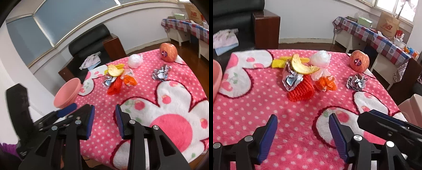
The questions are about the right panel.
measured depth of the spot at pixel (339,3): 151 cm
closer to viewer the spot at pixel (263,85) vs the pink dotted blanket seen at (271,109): the pink dotted blanket seen at (271,109)
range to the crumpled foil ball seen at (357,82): 32 cm
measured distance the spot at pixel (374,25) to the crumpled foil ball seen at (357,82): 222 cm
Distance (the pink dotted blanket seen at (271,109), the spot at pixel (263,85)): 8 cm
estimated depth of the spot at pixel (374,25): 188 cm
